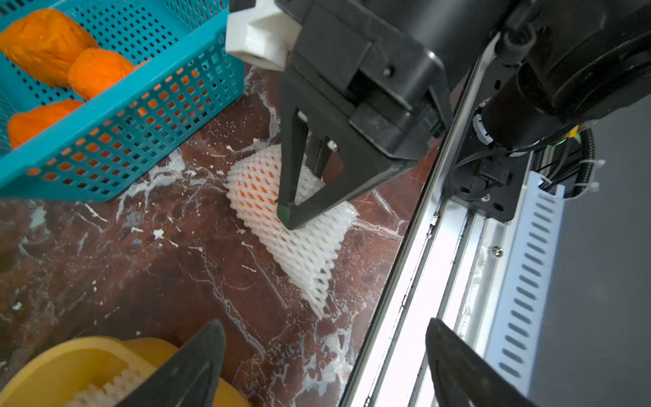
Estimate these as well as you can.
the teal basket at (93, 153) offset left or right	left 18 cm
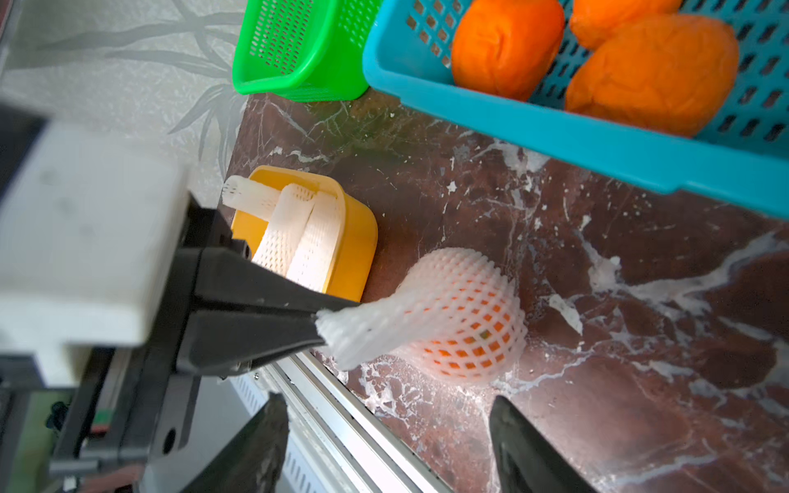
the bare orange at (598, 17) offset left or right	right 12 cm
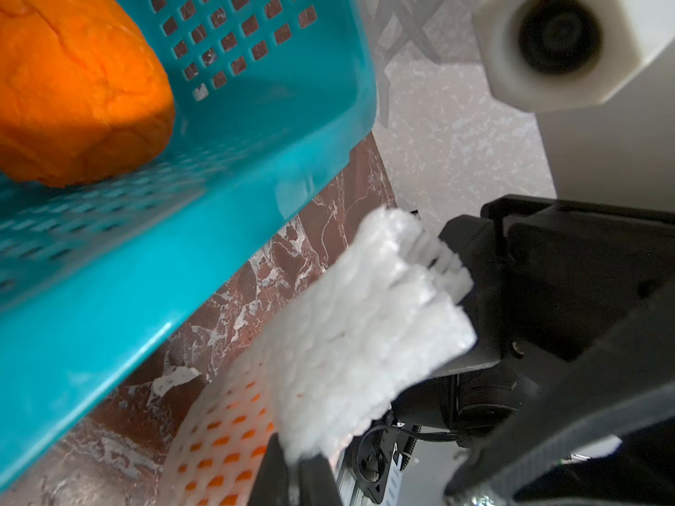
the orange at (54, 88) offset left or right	left 7 cm
